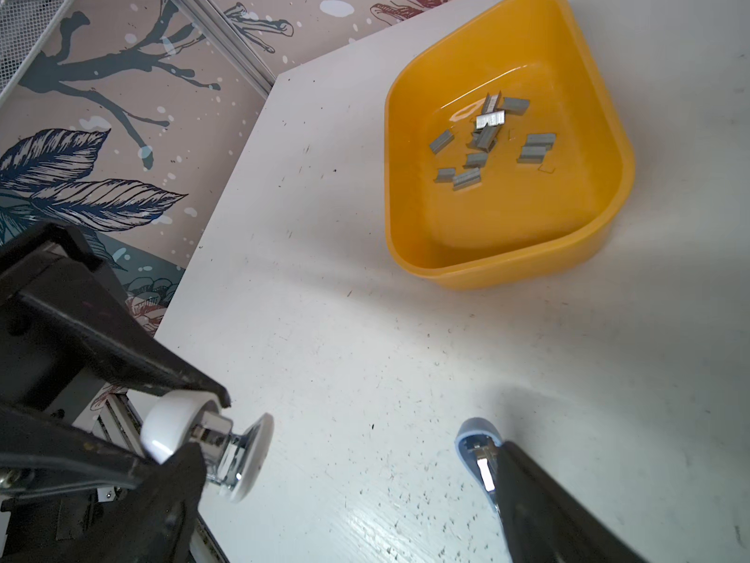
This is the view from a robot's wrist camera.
<question>To get the tray at (509, 262) over to the staples, would it have to move closer to the camera or farther from the camera?</question>
<answer>farther</answer>
<question>Horizontally, is the staples to the left or right of the gripper in the frame?</question>
<answer>right</answer>
<question>To bring the staples over to the tray at (509, 262), does the robot need to move it down or up in the image?</question>
<answer>down</answer>
<question>left or right: gripper position relative to the tray at (509, 262) in the image?</question>
<answer>left</answer>
